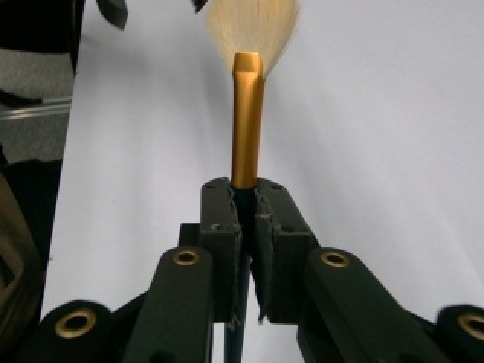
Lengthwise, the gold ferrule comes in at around 3.6 cm.
